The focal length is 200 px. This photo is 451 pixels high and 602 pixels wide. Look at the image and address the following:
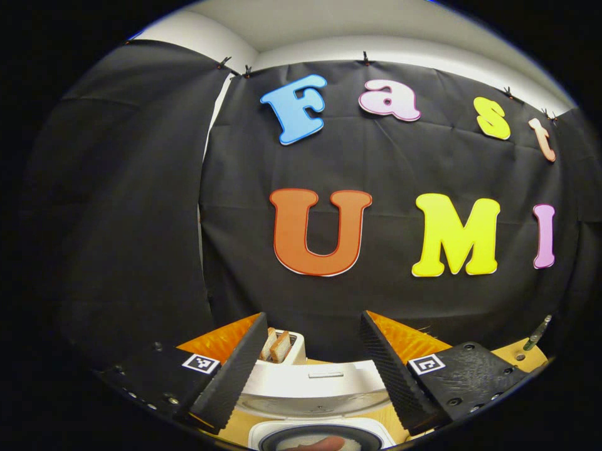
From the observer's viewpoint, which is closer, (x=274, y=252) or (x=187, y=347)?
(x=187, y=347)

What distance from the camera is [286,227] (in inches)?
24.26

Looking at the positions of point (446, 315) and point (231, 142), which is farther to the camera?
point (231, 142)

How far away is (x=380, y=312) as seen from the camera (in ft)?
1.749

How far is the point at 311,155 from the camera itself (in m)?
0.601

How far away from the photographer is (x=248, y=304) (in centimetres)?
64.9

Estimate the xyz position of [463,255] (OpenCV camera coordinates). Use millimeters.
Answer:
(500, 104, 466)

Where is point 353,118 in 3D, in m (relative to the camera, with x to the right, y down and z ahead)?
(0.165, -0.405, 0.560)

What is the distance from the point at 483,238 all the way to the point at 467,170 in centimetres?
26.1

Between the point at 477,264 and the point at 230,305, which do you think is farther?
the point at 230,305

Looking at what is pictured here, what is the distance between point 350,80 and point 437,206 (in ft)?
2.023

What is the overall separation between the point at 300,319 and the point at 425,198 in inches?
23.09

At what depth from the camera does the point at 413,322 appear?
50.3 centimetres

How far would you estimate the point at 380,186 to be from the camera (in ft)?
1.787

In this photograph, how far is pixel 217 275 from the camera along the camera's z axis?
676 millimetres

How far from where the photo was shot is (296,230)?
60.8cm

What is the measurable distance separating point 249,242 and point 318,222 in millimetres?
236

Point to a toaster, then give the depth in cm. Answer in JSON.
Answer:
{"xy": [297, 349], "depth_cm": 41.7}
